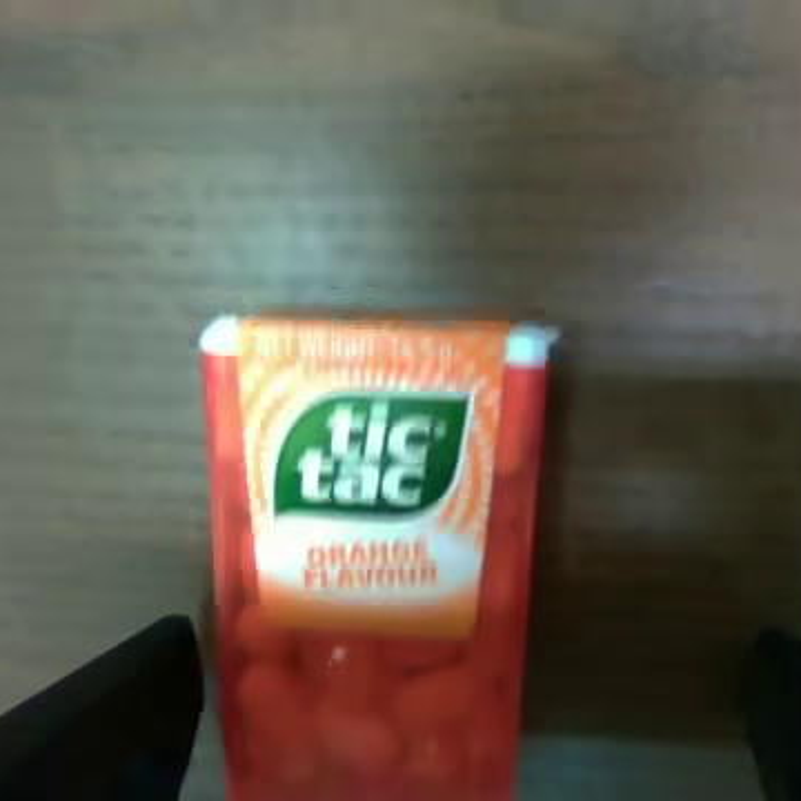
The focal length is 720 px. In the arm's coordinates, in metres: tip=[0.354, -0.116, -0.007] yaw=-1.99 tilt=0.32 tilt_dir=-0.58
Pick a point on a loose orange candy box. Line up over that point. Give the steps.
Loose orange candy box: pixel (374, 555)
Spot straight below the gripper: (460, 669)
Offset right in the image ≈ -0.009 m
Offset up in the image ≈ 0.021 m
Image right, in the arm's axes = (cos(yaw), sin(yaw)) = (cos(-1.99), sin(-1.99)) = (-0.407, -0.913)
Image up, in the arm's axes = (-sin(yaw), cos(yaw)) = (0.913, -0.407)
Move = offset right × image right + offset up × image up = -0.009 × (-0.407, -0.913) + 0.021 × (0.913, -0.407) = (0.023, 0.000) m
Goal = tip + move = (0.354, -0.116) + (0.023, 0.000) = (0.377, -0.116) m
Length of the move = √(0.023² + 0.000²) = 0.023 m
Lined up before moving (within 0.02 m)? 0.023 ≥ 0.02, so no
